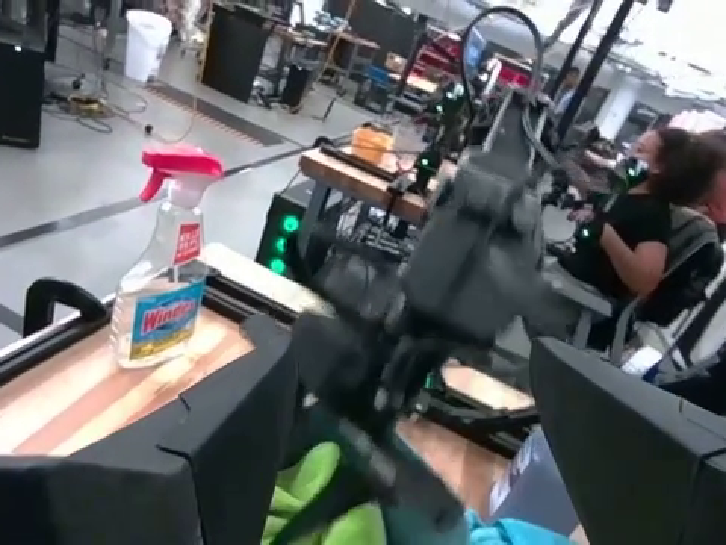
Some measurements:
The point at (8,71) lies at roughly 273.8 cm from the camera.
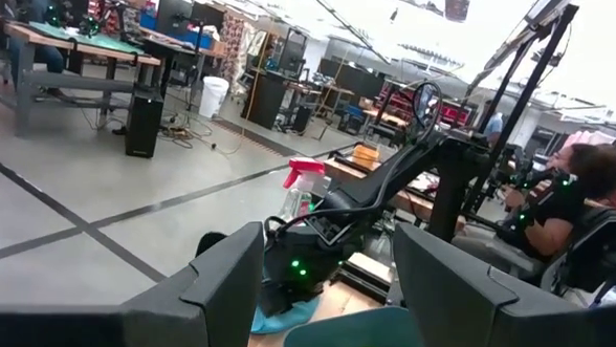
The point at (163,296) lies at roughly 6.0 cm from the camera.
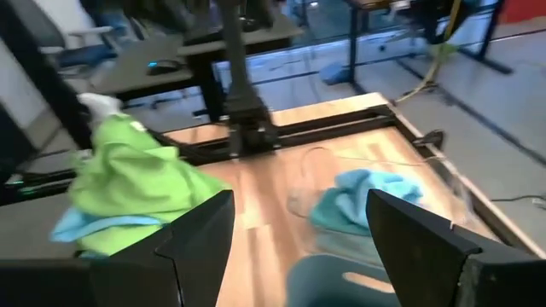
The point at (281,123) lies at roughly 80.3 cm from the camera.
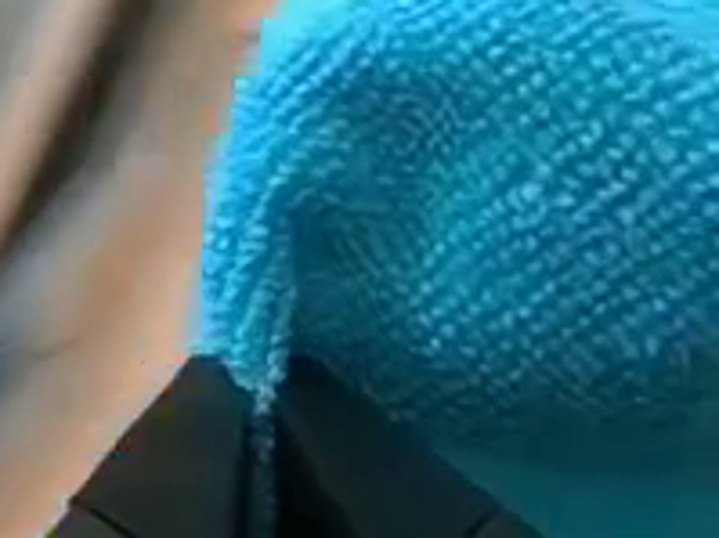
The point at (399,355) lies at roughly 11.0 cm from the camera.
